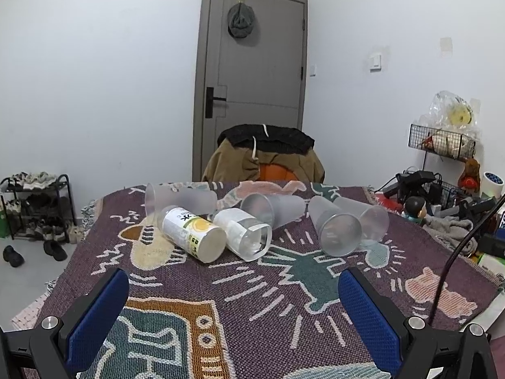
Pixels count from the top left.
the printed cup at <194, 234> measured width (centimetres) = 6
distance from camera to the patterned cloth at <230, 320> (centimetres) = 29
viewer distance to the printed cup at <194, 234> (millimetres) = 388
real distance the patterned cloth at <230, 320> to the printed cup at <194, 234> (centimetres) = 15
